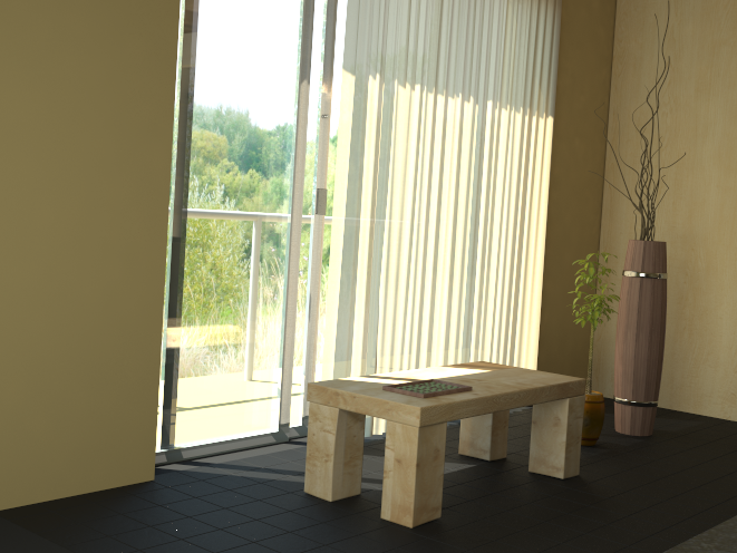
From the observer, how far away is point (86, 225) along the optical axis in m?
3.32

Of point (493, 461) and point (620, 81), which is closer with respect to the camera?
point (493, 461)

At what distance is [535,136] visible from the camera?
535 centimetres

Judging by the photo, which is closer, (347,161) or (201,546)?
(201,546)

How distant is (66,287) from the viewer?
3.28 m

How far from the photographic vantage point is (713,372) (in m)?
5.62

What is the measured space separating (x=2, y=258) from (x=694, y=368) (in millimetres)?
4018

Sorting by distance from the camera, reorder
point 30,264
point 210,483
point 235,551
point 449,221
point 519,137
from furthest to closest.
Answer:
point 519,137, point 449,221, point 210,483, point 30,264, point 235,551

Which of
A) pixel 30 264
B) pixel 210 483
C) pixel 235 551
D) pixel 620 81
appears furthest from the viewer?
pixel 620 81

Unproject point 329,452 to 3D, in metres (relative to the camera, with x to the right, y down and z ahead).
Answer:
(-0.14, 0.62, 3.50)

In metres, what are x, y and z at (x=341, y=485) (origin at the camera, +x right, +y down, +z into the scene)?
(-0.10, 0.74, 3.54)

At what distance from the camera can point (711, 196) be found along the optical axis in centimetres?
561

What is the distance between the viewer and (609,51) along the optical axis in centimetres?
597

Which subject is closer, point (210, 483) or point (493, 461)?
point (210, 483)

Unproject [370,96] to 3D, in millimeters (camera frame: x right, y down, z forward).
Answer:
(9, -787, 4300)

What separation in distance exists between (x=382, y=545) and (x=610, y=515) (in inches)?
37.5

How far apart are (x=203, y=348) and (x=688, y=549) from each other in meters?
1.97

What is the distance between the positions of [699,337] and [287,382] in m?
2.61

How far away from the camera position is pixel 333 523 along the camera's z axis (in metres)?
3.27

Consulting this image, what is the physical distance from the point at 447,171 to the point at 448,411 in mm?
1692

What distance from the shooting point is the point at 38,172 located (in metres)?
3.16

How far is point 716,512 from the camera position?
3.70 metres

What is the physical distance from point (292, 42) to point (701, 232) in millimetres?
2759
